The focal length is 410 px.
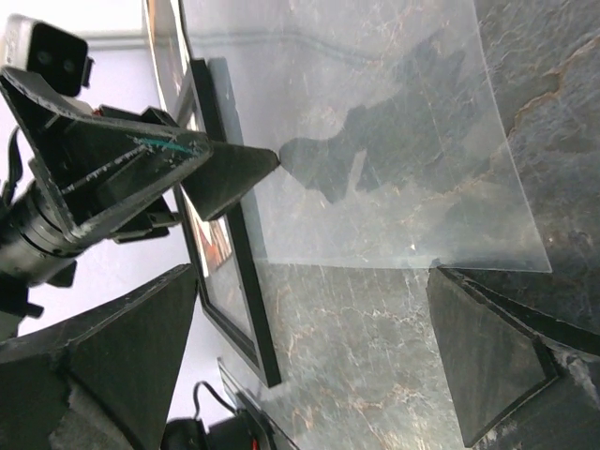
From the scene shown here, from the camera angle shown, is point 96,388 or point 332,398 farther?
point 332,398

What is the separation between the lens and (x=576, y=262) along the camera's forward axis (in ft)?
0.34

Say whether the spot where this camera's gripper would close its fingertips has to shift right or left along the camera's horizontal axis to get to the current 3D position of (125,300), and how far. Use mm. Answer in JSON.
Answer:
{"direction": "left", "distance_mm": 49}

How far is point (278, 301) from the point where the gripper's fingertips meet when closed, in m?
0.22

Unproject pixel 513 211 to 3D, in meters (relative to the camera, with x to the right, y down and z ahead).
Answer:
(0.063, -0.004, 0.117)

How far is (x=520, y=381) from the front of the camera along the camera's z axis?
3.13 inches

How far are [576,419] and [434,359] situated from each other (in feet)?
0.36

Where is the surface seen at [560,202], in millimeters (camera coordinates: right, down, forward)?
(68, -6, 103)

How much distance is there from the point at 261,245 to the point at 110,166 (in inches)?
7.14

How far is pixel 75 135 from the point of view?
0.22 metres

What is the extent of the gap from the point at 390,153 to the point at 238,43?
0.20 m

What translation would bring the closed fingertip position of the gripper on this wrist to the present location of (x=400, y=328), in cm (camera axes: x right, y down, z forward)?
(4.3, 3.1, 3.8)

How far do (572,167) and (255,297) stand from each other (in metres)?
0.34

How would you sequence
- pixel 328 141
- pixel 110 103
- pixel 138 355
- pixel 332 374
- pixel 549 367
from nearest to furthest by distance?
pixel 549 367 → pixel 138 355 → pixel 328 141 → pixel 332 374 → pixel 110 103

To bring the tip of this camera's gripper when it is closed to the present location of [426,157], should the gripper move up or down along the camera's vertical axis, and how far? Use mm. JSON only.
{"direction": "up", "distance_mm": 42}

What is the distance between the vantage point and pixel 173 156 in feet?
0.67

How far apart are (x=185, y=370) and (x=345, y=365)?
27.80 inches

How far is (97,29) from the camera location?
84.1 centimetres

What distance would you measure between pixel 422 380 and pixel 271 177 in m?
0.18

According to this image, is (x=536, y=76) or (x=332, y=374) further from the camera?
(x=332, y=374)

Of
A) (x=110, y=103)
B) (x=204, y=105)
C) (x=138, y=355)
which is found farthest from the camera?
(x=110, y=103)

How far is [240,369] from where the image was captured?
628mm

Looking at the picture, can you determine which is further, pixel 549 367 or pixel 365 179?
pixel 365 179

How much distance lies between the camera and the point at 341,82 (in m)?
0.19

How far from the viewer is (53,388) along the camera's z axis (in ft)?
0.23

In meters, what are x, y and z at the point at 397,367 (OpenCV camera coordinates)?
(0.048, 0.070, 0.197)

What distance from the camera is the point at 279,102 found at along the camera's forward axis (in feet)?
0.85
